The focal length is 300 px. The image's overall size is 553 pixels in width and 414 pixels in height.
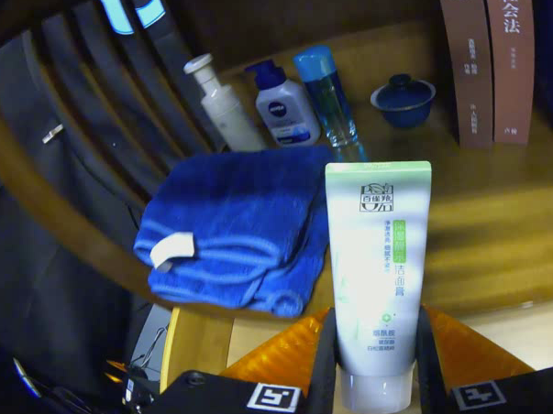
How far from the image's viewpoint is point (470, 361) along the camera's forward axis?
0.234 feet

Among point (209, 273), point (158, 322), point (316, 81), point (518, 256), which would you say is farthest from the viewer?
point (158, 322)

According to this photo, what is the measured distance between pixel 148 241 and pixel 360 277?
223 millimetres

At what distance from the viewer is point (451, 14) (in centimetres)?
15.7

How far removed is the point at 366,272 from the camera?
4.37 inches

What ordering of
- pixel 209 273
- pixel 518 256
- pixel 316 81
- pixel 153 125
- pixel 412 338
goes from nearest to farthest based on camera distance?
pixel 412 338 → pixel 518 256 → pixel 209 273 → pixel 316 81 → pixel 153 125

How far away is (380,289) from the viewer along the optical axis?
4.35 inches

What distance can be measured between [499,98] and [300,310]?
278 mm

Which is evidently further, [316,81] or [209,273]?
[316,81]

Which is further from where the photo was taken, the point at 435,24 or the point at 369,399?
the point at 435,24

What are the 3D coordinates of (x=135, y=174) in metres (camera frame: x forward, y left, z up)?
(0.320, 0.168, 0.038)

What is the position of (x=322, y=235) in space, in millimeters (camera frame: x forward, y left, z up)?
(261, -39, -29)

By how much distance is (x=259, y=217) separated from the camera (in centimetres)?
24.1

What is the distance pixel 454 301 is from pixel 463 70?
222mm

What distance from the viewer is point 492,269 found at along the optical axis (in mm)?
174

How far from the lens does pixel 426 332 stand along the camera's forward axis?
0.101 meters

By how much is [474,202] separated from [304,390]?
0.751 ft

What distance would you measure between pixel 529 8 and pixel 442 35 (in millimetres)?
184

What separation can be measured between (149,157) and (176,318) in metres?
0.209

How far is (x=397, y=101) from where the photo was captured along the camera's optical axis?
312mm

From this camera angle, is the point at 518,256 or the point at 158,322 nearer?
the point at 518,256

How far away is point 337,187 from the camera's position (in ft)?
0.346

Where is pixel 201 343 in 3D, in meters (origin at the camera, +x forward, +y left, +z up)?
(0.329, 0.107, -0.188)
